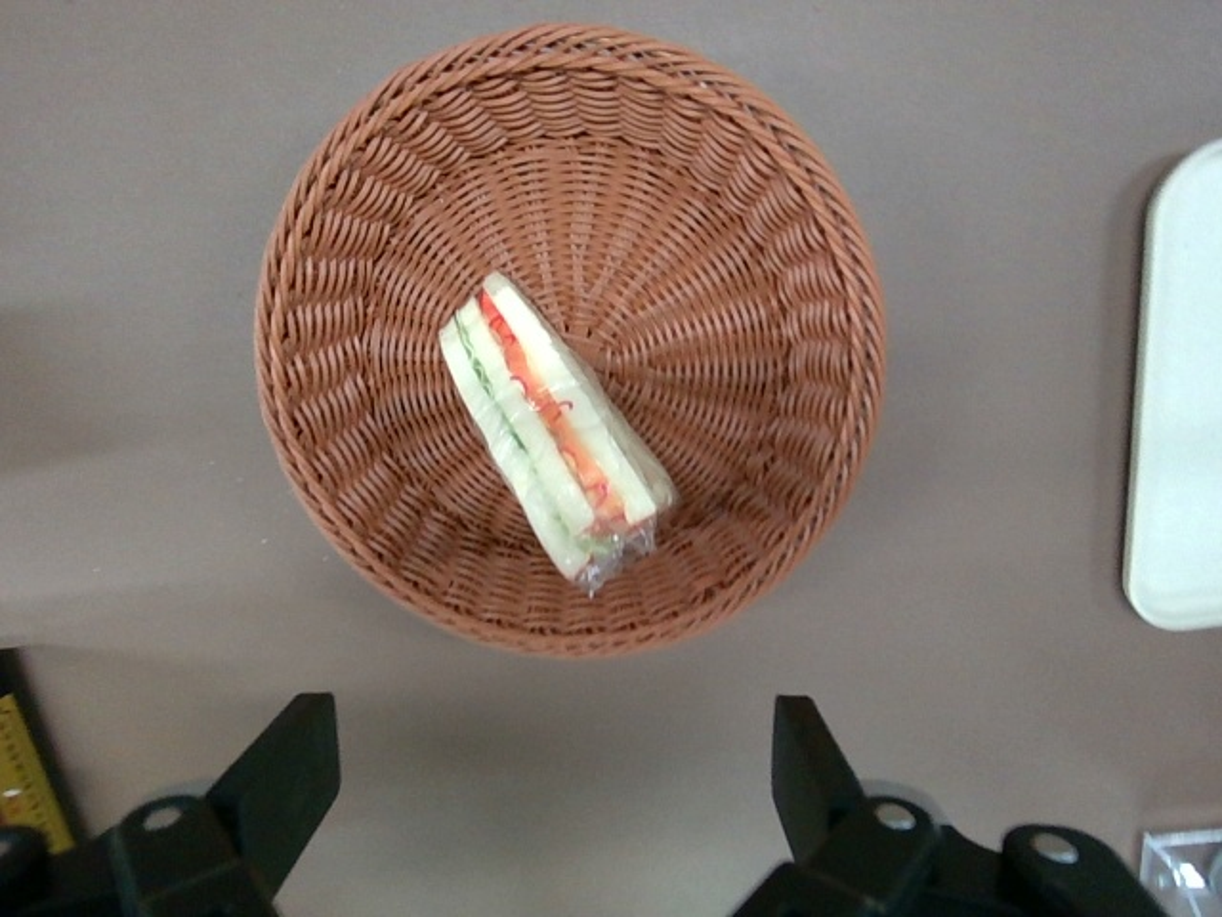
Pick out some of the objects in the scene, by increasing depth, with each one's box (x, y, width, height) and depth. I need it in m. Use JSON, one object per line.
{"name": "wrapped sandwich", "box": [439, 273, 239, 321], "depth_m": 0.297}
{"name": "brown wicker basket", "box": [256, 25, 628, 630], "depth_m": 0.364}
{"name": "white plastic tray", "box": [1125, 141, 97, 489], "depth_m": 0.429}

